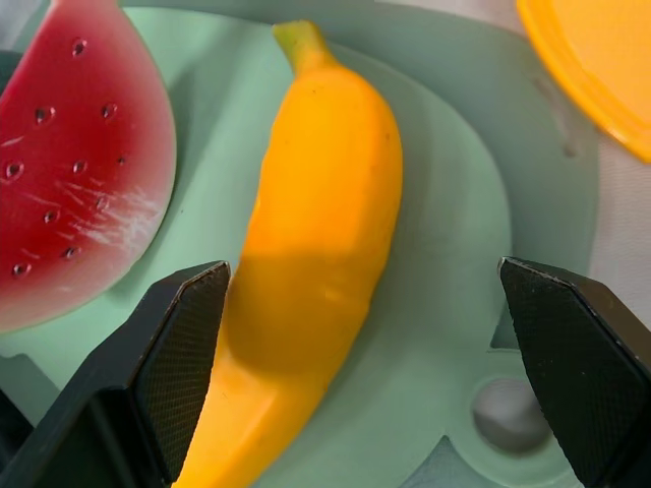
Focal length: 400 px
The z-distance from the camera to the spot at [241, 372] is 0.096 m.
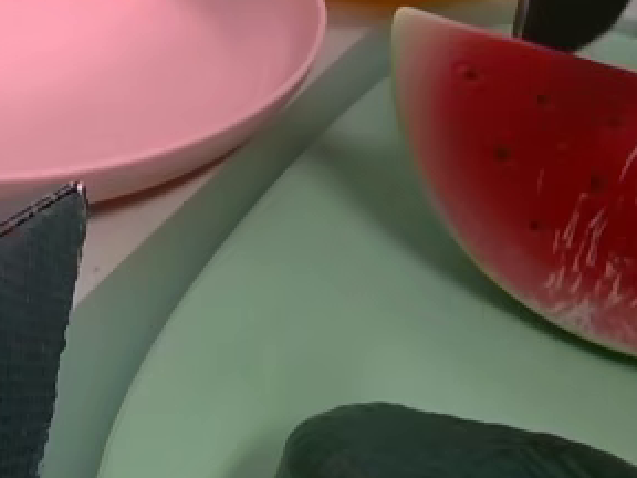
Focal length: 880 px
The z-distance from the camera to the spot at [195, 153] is 0.221 m.
